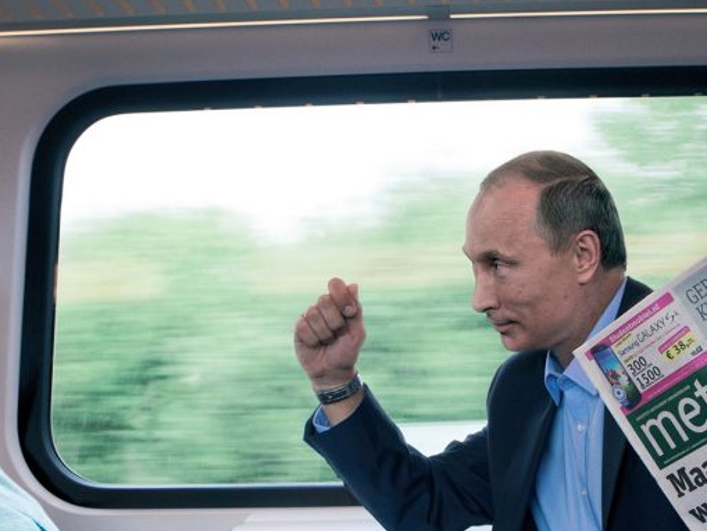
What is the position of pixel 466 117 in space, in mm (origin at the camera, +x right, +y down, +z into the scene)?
(324, -425, 3415)

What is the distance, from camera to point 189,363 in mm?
3438

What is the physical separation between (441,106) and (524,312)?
818mm

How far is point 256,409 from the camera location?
11.2ft

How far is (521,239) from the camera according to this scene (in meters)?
2.87

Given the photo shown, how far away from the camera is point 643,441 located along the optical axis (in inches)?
62.1

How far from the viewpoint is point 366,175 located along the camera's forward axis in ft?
11.3

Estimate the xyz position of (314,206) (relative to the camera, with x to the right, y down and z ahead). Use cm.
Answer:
(-11, -17, 344)

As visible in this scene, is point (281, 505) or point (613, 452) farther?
point (281, 505)

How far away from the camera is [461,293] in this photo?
3.37 m

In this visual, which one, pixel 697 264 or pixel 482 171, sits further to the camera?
pixel 482 171

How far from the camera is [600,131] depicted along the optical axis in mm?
3378

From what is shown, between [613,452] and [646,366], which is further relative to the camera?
[613,452]

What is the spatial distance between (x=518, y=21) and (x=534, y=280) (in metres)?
0.82

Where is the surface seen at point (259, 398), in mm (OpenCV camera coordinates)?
(-271, 382, 3418)

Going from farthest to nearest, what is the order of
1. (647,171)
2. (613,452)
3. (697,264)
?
(647,171), (613,452), (697,264)

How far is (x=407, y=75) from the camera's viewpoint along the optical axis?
3388 millimetres

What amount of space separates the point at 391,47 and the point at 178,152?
0.70 m

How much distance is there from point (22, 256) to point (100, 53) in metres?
0.62

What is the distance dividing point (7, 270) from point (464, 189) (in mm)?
1329

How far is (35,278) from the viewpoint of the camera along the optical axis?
3.49 metres

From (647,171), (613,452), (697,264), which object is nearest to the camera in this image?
(697,264)

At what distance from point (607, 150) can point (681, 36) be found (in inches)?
14.6
